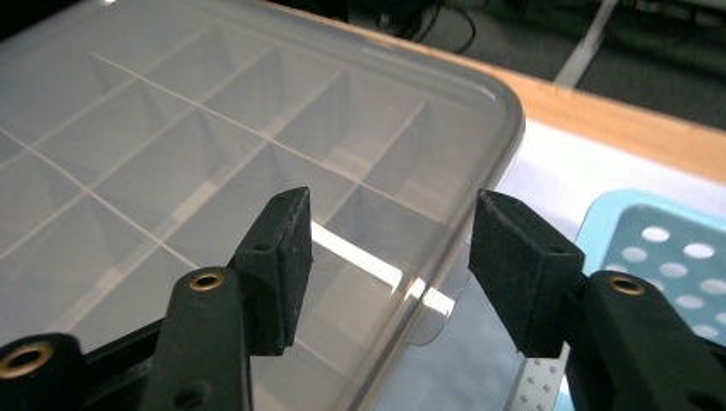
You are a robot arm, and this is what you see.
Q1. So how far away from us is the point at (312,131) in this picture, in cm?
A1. 23.0 centimetres.

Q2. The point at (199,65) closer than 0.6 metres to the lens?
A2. Yep.

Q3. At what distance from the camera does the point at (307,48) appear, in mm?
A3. 253 millimetres.

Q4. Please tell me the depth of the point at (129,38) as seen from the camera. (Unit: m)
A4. 0.280 metres.

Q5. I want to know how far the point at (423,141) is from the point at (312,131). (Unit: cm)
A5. 6.9 centimetres.

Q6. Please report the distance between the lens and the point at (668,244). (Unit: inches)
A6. 5.9 inches.

